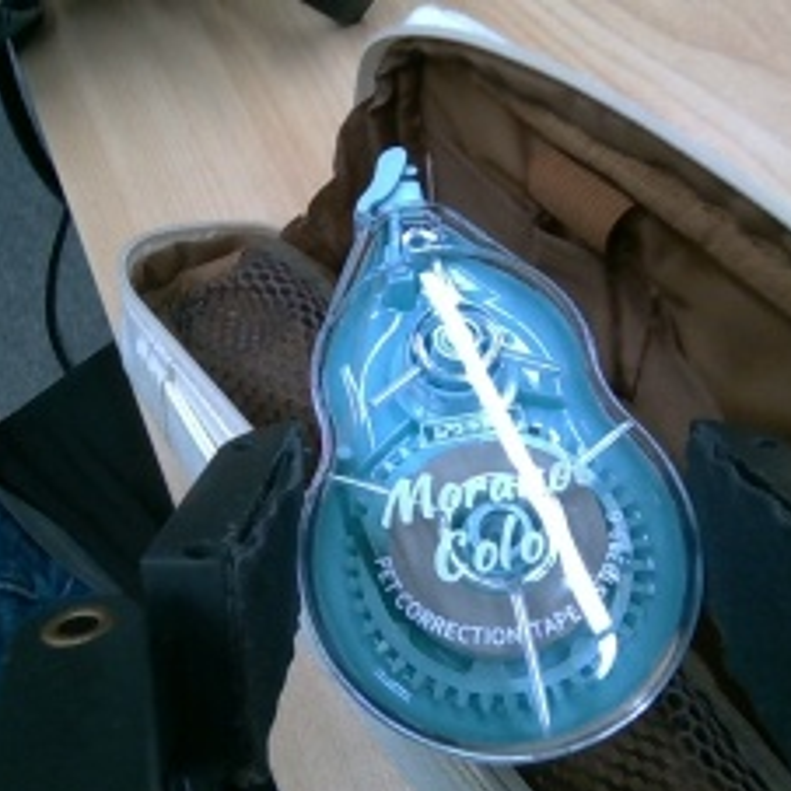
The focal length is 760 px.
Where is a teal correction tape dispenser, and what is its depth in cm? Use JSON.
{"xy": [498, 540], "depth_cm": 7.7}
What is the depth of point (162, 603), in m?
0.068
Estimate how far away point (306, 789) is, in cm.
21.4
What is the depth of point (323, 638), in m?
0.080
